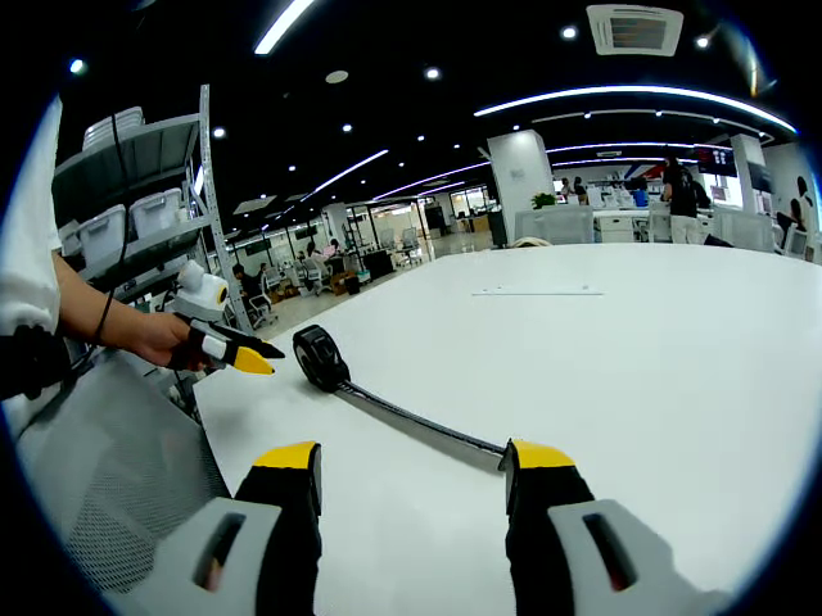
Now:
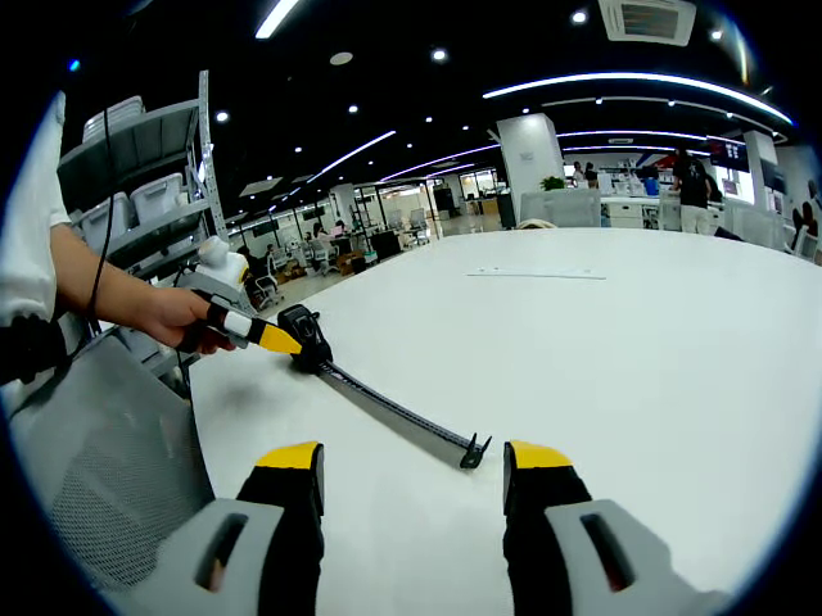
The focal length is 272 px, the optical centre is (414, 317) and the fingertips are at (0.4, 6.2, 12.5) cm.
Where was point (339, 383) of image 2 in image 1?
[362, 401]
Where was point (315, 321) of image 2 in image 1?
[332, 342]
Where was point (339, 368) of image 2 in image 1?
[360, 388]
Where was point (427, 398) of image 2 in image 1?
[444, 411]
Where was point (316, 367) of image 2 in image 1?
[335, 386]
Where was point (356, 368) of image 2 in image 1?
[375, 387]
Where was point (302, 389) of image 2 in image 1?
[320, 407]
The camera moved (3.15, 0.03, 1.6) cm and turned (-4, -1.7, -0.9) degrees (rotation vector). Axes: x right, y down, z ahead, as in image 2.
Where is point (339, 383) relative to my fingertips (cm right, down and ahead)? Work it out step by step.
In image 1: (362, 401)
Lens distortion: small
Corrected for the turn = (362, 401) rotated by (4, 1.7, 0.9) degrees = (370, 379)
Shift in x = 370 − 339 = 31 px
Pixels from centre = 370 − 414 = -44 px
Depth = (focal length × move right − pixels from centre × move ahead) / shift = (272 × 3.15 − (-44) × 1.6) / 31 = (856.8 − (-70.4)) / 31 = 927.2 / 31 = 29.9 cm
Right of the camera ≈ -8.6 cm
Down from the camera ≈ 7.6 cm
From the fingertips = (right, down, depth) − fingertips = (-8.6, 7.6, 29.9) − (0.4, 6.2, 12.5) = (-9.0, 1.4, 17.4) cm
Is that point where the fingertips would close? no
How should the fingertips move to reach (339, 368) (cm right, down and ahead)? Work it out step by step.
In image 1: (360, 388)
Lens distortion: small
Corrected for the turn = (360, 388) rotated by (4, 1.7, 0.9) degrees = (368, 367)
Shift in x = 368 − 339 = 29 px
Pixels from centre = 368 − 414 = -46 px
Depth = (focal length × move right − pixels from centre × move ahead) / shift = (272 × 3.15 − (-46) × 1.6) / 29 = (856.8 − (-73.6)) / 29 = 930.4 / 29 = 32.1 cm
Right of the camera ≈ -9.2 cm
Down from the camera ≈ 6.4 cm
From the fingertips = (right, down, depth) − fingertips = (-9.2, 6.4, 32.1) − (0.4, 6.2, 12.5) = (-9.6, 0.2, 19.6) cm
Is that point where the fingertips would close? no
